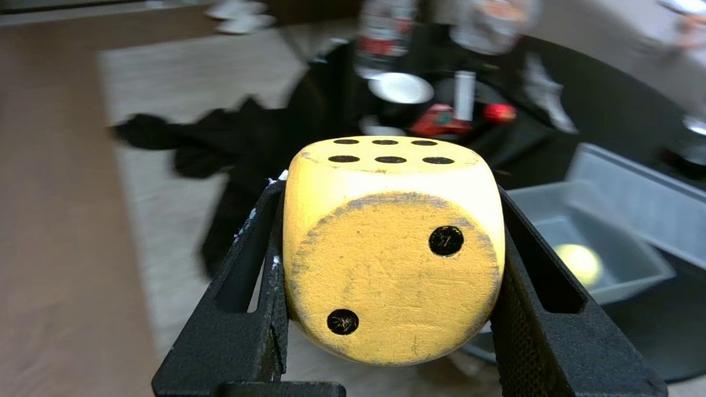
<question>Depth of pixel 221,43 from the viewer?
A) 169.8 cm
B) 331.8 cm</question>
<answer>A</answer>
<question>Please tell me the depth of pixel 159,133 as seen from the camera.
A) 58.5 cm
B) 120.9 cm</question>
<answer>B</answer>
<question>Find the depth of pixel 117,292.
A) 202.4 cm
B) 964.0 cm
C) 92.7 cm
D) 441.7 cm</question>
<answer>C</answer>
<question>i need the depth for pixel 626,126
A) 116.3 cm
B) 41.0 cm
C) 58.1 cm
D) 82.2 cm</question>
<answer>D</answer>
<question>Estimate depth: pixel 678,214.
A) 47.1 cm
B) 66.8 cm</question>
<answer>B</answer>
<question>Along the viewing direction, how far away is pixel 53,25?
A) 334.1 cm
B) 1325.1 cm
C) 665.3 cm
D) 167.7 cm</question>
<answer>D</answer>
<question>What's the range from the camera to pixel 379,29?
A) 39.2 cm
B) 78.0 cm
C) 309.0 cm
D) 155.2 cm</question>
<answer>B</answer>
